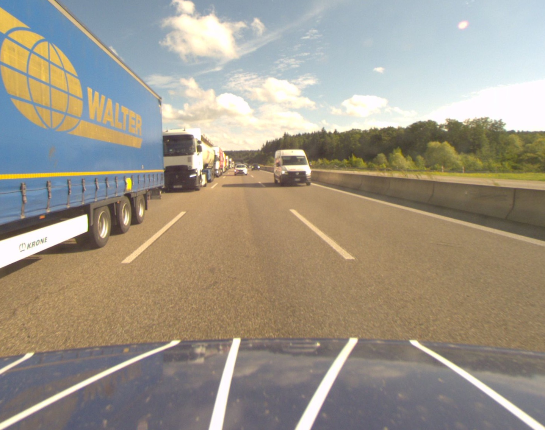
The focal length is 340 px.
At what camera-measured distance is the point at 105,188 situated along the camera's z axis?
6422 millimetres

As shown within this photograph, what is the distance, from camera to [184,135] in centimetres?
1943

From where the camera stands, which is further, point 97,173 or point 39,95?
point 97,173

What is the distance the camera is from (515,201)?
9148 mm

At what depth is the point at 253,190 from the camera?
21.1 meters

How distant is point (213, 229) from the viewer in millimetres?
9077

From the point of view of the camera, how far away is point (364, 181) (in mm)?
19252

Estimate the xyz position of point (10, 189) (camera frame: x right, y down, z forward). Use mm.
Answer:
(-2974, -271, 3617)

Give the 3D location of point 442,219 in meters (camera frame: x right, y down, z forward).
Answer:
(4.46, 0.07, 9.87)

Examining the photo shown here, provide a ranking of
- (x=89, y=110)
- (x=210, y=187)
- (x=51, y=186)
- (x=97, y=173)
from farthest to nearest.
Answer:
(x=210, y=187) > (x=97, y=173) > (x=89, y=110) > (x=51, y=186)

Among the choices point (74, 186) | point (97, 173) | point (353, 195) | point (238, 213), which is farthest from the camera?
point (353, 195)

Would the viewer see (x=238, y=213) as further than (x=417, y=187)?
No

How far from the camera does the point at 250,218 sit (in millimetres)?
10591

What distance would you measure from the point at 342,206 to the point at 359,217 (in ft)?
8.31

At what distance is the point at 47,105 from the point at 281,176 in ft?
66.8

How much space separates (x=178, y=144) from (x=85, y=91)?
14.4m

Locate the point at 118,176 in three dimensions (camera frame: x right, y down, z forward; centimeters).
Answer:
(-338, -82, 718)

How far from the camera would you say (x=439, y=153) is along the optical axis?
79660 mm

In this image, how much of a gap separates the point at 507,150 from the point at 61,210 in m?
92.2

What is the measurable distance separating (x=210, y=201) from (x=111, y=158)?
8622 millimetres

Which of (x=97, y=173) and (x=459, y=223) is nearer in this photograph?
(x=97, y=173)

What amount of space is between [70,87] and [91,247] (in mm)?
2854

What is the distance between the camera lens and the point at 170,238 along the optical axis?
7.97 metres
